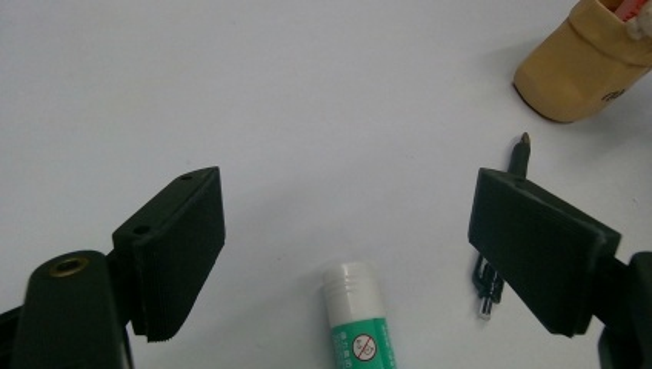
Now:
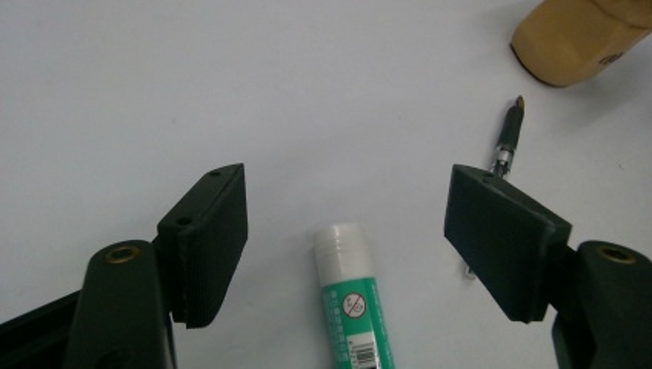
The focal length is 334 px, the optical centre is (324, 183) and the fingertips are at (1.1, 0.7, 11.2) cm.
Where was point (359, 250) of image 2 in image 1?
[368, 289]
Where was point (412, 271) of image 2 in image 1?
[424, 311]
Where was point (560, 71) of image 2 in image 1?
[564, 108]
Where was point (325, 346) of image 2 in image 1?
out of view
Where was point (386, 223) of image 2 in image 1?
[396, 262]
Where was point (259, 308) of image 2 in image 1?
[267, 350]
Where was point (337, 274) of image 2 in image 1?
[347, 314]
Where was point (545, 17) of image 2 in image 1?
[544, 58]
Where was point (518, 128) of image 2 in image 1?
[526, 164]
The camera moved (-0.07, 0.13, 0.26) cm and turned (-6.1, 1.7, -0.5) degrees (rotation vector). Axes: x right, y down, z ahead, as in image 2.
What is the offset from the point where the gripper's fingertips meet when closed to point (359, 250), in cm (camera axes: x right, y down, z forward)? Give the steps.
Same point in image 1: (368, 289)
Lens distortion: small
Without the rotation = (368, 289) rotated by (6.1, -1.7, 0.5) degrees = (356, 251)
Shift in x = 356 - 359 = -3 px, too small to triangulate
Estimated depth ≈ 15.0 cm
Right of the camera = (x - centre x) * depth / focal length = (359 - 324) * 15.0 / 334 = 1.6 cm
Down from the camera = (y - centre y) * depth / focal length = (250 - 183) * 15.0 / 334 = 3.0 cm
From the fingertips = (right, down, depth) - fingertips = (1.6, 3.0, 15.0) - (1.1, 0.7, 11.2) = (0.5, 2.3, 3.8) cm
Between the fingers? no
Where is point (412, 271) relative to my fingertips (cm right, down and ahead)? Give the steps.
Same point in image 1: (424, 311)
Lens distortion: small
Without the rotation = (424, 311) rotated by (6.1, -1.7, 0.5) degrees = (409, 272)
Shift in x = 409 - 412 = -3 px, too small to triangulate
Estimated depth ≈ 17.6 cm
Right of the camera = (x - centre x) * depth / focal length = (412 - 324) * 17.6 / 334 = 4.6 cm
Down from the camera = (y - centre y) * depth / focal length = (271 - 183) * 17.6 / 334 = 4.6 cm
From the fingertips = (right, down, depth) - fingertips = (4.6, 4.6, 17.6) - (1.1, 0.7, 11.2) = (3.5, 3.9, 6.4) cm
Between the fingers? no
